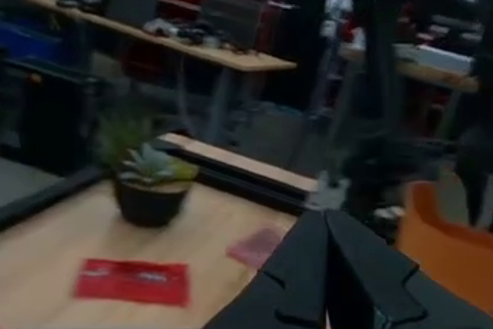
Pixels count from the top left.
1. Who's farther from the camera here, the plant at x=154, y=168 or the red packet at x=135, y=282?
Looks like the plant.
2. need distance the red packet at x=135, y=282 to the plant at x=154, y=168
Best guess: 13.6 centimeters.
